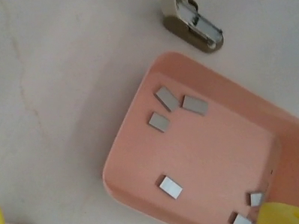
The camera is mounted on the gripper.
Which direction and how far sideways to align the fingertips with the staples located at (170, 187)?
Answer: Right: 3.8 centimeters.
Which direction and how far sideways to align the fingertips with the pink tray located at (223, 155)?
Answer: Right: 9.3 centimeters.
In gripper-forward terms, how far away is the staples located at (170, 187) from the tips?
Answer: 14.2 centimeters.
how far till the fingertips are even with the pink tray located at (223, 155)
Answer: 17.3 centimeters.
